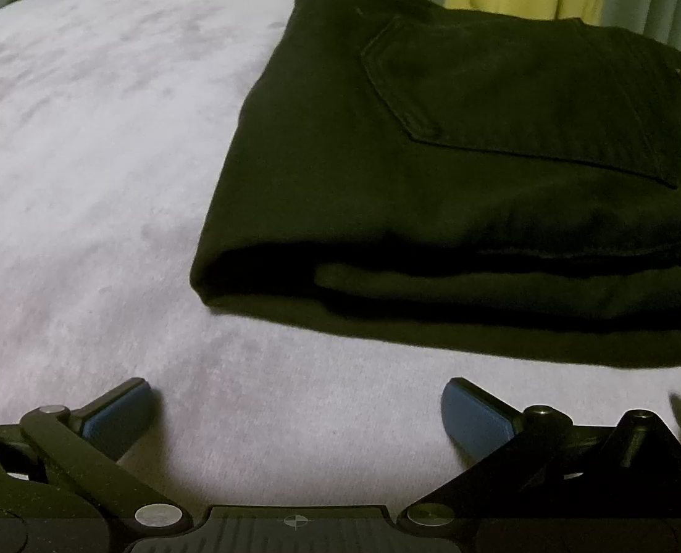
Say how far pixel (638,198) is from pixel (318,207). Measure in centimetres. 12.9 cm
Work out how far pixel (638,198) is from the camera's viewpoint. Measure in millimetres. 155 mm
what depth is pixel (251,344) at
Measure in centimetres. 15.6 cm
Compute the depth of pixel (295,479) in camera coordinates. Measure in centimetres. 13.0 cm
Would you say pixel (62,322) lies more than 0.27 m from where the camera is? No
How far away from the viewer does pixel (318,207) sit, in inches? 5.4 in
